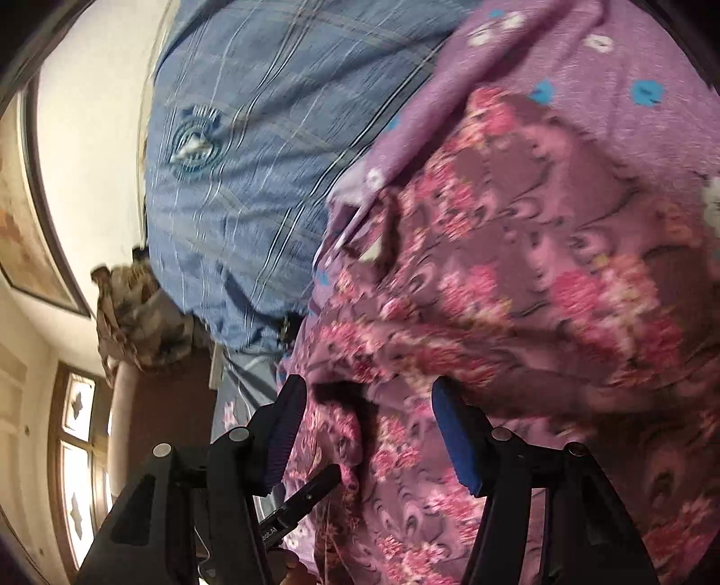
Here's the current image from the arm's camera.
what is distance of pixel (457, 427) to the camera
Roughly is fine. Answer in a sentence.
The depth is 3 inches.
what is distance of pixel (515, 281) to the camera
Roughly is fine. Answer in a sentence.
The depth is 5 inches.
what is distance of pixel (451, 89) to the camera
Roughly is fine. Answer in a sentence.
The depth is 6 inches.
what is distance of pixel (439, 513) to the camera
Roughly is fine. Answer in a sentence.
The depth is 5 inches.
